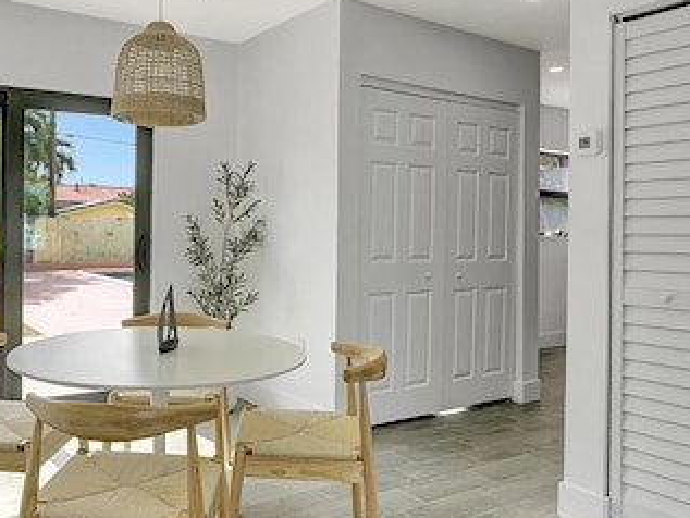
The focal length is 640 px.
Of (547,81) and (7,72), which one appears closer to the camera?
(7,72)

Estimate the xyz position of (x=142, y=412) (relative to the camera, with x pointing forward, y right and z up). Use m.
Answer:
(1.49, -0.49, -0.37)

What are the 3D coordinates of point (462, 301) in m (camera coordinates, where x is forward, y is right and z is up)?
(4.52, 0.74, -0.28)

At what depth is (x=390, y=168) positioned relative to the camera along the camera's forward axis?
406cm

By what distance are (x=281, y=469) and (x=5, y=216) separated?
8.24ft

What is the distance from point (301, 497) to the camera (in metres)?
2.94

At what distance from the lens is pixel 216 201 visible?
14.4 feet

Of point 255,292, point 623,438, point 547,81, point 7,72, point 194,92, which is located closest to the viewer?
point 194,92

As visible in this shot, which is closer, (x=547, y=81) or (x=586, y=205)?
(x=586, y=205)

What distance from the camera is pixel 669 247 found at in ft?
8.87

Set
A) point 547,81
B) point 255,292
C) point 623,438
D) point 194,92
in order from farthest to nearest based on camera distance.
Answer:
point 547,81 > point 255,292 > point 623,438 > point 194,92

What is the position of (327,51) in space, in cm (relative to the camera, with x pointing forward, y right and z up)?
(380, -12, 123)

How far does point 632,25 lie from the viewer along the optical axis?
276 centimetres

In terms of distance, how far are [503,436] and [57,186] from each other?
3113mm

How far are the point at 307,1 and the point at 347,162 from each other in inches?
38.5

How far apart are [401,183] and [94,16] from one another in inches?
86.6

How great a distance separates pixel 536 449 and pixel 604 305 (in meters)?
1.34

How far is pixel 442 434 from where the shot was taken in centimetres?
405

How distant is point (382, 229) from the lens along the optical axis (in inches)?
159

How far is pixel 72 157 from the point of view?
3.85 metres

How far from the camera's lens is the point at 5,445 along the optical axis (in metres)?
1.99

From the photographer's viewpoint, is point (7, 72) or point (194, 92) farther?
point (7, 72)

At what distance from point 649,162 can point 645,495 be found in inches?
51.1
